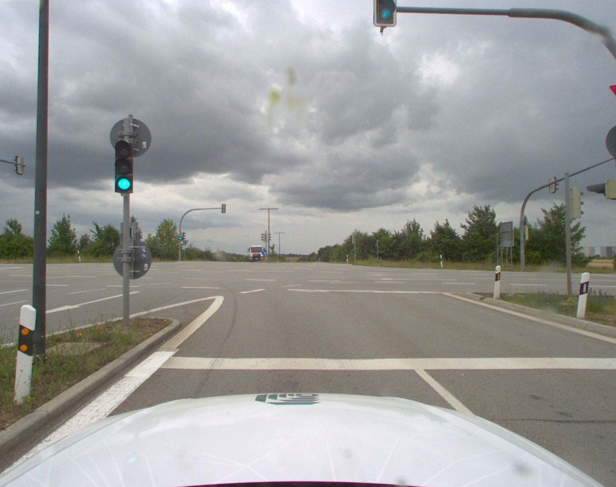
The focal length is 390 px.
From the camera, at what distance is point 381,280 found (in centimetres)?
1857

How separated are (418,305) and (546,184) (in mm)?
21413

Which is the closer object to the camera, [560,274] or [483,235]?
[560,274]

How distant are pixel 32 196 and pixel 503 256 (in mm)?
41484

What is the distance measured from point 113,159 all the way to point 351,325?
547cm

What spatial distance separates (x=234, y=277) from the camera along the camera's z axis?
1868 centimetres

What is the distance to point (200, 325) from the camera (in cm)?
745

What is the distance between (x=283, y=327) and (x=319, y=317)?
4.75ft

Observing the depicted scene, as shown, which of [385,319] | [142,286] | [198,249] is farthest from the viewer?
[198,249]

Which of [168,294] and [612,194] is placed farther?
[168,294]

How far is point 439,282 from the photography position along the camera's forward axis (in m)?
18.2

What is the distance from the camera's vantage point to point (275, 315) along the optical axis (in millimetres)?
8816

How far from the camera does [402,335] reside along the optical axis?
6.97 m

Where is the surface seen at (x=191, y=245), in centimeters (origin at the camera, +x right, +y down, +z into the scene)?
(-1802, 24, 5784)

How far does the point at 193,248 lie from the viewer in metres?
58.5

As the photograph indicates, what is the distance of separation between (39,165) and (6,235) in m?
42.7

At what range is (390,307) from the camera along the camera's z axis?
10.2 meters

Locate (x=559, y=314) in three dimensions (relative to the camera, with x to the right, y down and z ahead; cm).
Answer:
(534, 151, 866)

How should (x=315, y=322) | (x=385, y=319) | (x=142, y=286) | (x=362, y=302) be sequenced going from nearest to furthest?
(x=315, y=322)
(x=385, y=319)
(x=362, y=302)
(x=142, y=286)

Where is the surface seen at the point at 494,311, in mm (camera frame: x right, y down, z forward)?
(4457, 1636, 9678)

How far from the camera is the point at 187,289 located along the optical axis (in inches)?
531

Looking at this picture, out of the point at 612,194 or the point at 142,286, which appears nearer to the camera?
the point at 612,194

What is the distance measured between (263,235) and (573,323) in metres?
37.2
